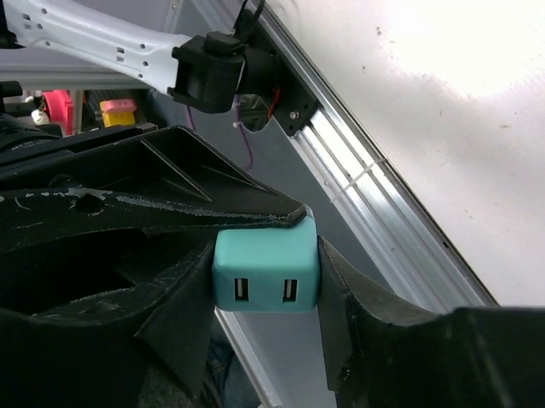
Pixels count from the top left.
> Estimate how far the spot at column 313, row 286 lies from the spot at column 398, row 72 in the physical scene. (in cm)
31.4 cm
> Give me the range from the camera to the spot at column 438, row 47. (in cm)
32.4 cm
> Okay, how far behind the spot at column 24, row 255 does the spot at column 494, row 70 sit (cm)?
17.8 cm
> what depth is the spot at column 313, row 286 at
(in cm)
12.3 cm
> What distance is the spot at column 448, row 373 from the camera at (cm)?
3.8 cm
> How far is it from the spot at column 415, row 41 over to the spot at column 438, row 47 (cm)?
2.5 cm
